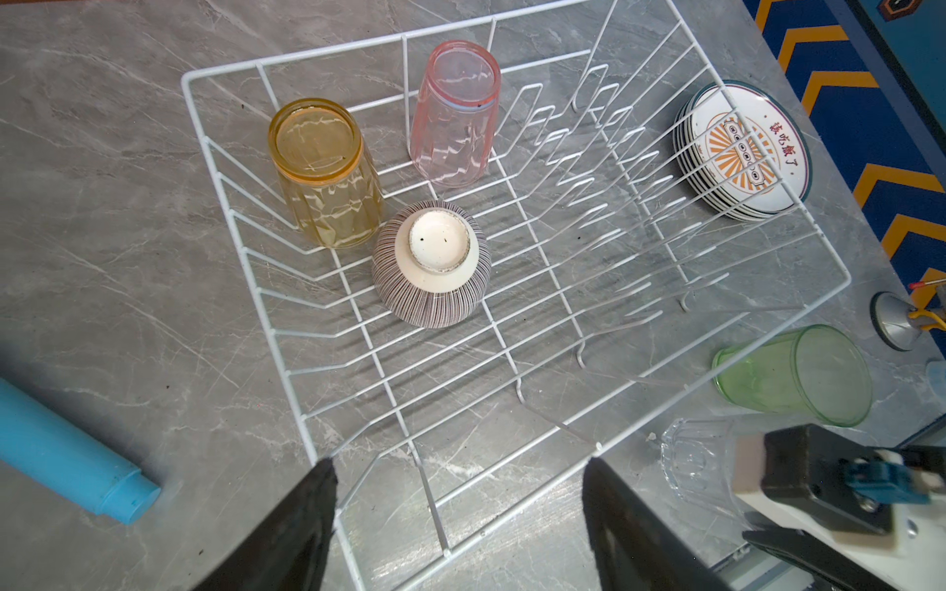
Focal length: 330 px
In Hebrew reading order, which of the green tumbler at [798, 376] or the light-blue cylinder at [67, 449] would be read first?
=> The green tumbler
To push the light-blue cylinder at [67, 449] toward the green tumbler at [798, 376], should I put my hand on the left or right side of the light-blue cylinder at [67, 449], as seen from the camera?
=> Left
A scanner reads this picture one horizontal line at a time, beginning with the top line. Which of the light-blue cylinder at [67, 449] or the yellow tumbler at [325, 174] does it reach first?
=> The yellow tumbler
